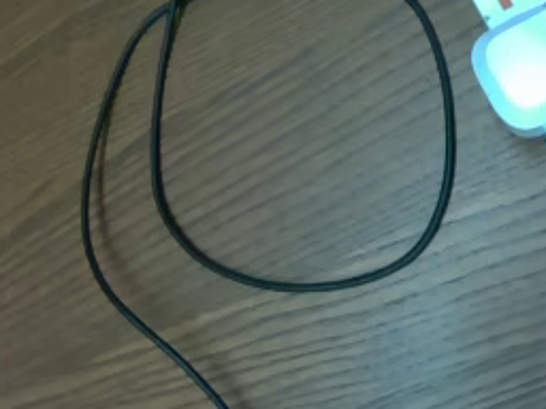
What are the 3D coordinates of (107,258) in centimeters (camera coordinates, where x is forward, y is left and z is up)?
(43.7, 10.3, -3.3)

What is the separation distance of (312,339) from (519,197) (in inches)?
5.22

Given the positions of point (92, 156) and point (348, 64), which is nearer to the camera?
point (348, 64)

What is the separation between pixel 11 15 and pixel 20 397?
262 mm

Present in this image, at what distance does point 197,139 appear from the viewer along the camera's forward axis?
421 mm

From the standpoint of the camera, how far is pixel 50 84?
1.536ft

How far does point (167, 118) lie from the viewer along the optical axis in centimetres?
43.1

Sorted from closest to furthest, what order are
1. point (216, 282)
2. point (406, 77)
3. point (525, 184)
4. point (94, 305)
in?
point (525, 184), point (406, 77), point (216, 282), point (94, 305)

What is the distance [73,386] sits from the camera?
1.433 ft

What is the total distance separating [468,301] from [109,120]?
247mm

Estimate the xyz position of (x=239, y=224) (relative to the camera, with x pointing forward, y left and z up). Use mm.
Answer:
(405, 19, -11)

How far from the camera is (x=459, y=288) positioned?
1.169 ft

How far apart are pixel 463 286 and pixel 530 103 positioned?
0.10m

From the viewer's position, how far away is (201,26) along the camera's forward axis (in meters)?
0.43

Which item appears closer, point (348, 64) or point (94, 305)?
point (348, 64)

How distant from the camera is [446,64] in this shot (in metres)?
0.37

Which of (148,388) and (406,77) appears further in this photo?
(148,388)

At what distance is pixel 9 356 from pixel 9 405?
1.19 inches

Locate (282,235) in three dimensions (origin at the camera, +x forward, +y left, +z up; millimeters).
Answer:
(394, -6, -17)

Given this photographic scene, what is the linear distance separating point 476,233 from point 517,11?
0.11 metres

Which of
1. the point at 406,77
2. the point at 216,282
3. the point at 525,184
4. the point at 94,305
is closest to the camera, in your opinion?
the point at 525,184

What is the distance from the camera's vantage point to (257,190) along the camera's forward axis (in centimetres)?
40.3

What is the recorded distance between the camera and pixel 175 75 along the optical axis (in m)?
0.43
